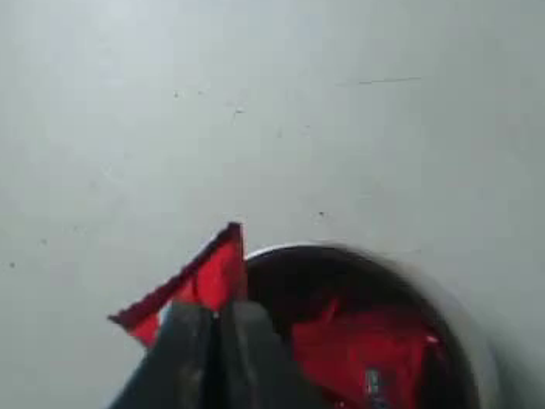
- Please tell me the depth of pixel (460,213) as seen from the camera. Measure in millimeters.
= 229
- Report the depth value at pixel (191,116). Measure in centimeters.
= 25.8
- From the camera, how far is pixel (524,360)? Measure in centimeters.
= 21.7
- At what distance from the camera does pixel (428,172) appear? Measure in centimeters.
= 23.3
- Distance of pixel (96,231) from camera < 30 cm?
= yes
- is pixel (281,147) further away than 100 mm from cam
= yes
